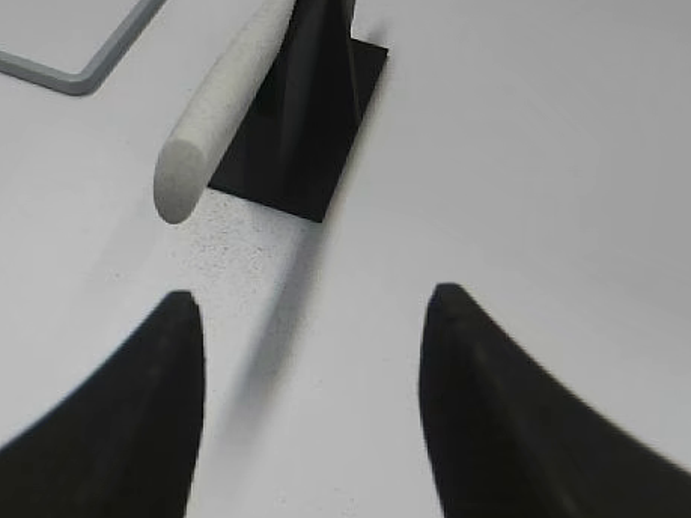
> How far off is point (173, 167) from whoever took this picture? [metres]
The camera is 0.258 m from point (173, 167).
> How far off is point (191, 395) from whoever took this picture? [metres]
The camera is 0.106 m from point (191, 395).
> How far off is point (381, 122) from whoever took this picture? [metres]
The camera is 0.473 m from point (381, 122).
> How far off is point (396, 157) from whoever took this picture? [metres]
The camera is 0.459 m from point (396, 157).
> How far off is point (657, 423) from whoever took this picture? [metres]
The camera is 0.385 m from point (657, 423).
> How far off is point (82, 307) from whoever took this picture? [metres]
The camera is 0.378 m from point (82, 307).
